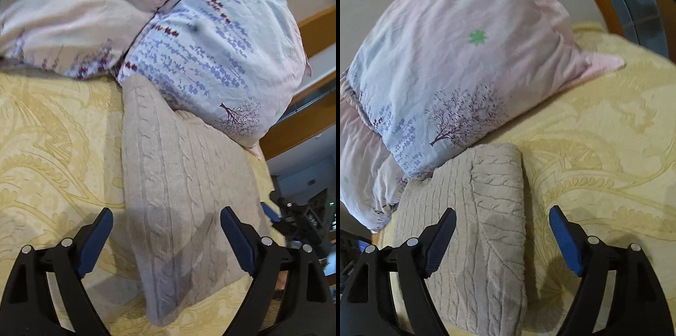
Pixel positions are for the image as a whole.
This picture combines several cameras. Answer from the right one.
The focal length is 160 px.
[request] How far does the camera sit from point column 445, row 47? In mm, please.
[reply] 152 mm
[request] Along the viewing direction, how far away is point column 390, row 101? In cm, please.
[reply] 20.1 cm
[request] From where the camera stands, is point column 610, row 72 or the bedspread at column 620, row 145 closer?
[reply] the bedspread at column 620, row 145
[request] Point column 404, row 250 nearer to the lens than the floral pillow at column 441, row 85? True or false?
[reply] true
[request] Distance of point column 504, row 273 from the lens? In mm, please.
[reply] 107 mm
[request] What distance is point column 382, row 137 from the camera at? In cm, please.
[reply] 29.9 cm
